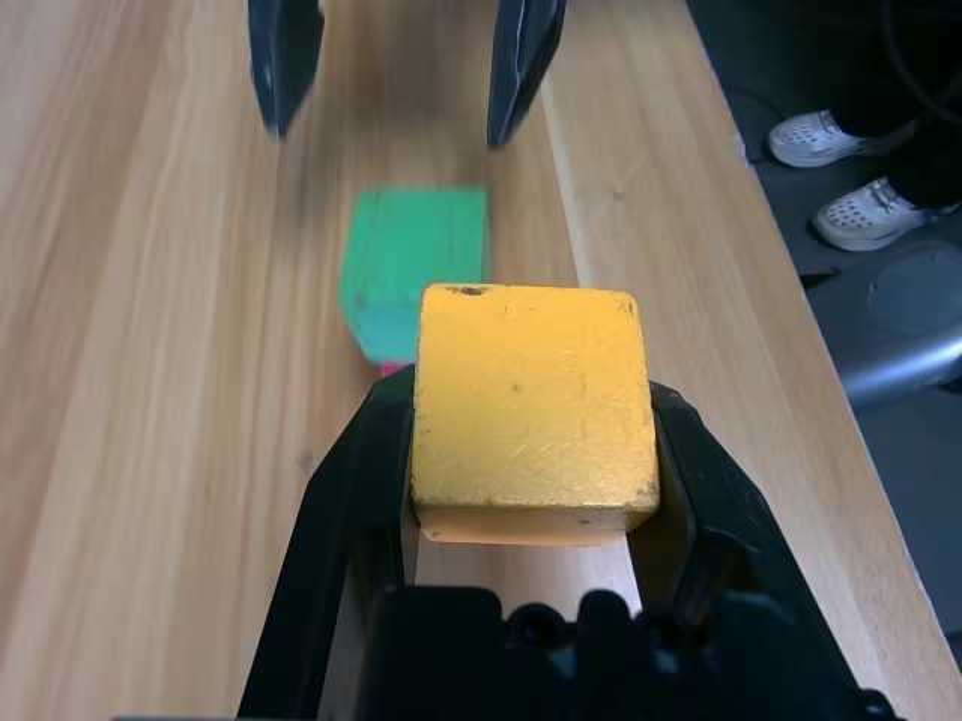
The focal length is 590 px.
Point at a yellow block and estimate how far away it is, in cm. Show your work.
Location: (534, 410)
Edge pixels: (413, 411), (652, 419)
Size in the image = sqrt((652 - 413)^2 + (419 - 411)^2) = 239 px
Physical size ≈ 3.7 cm
Depth = focal length * physical size / size in the image = 590 * 3.7 / 239 = 9.1 cm
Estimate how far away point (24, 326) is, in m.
0.26
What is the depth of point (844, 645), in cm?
17.8
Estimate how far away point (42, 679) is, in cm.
18.7
